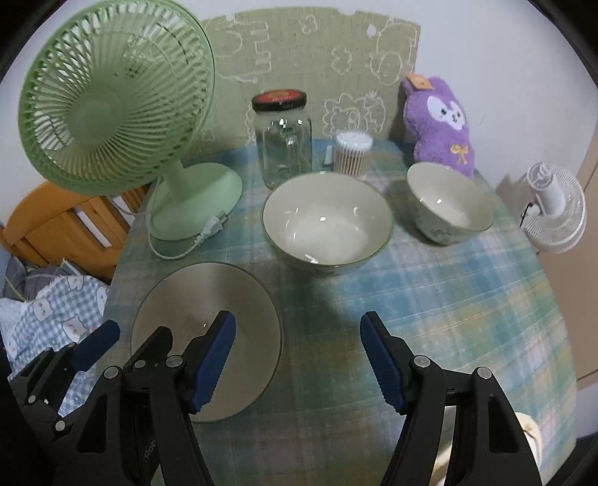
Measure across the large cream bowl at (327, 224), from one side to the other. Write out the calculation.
Physical span ≈ 10.6 cm
Opposite edges: (318, 173), (337, 267)
Span in the image = sqrt((337 - 318)^2 + (267 - 173)^2) = 96 px
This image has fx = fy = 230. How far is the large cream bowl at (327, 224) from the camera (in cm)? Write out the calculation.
Depth = focal length * physical span / span in the image = 230 * 10.6 / 96 = 25.4 cm
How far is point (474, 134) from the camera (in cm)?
37.6
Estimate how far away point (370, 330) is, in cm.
10.2
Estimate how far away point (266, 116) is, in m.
0.243
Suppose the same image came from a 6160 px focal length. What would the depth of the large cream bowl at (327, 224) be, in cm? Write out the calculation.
Depth = focal length * physical span / span in the image = 6160 * 10.6 / 96 = 680.2 cm
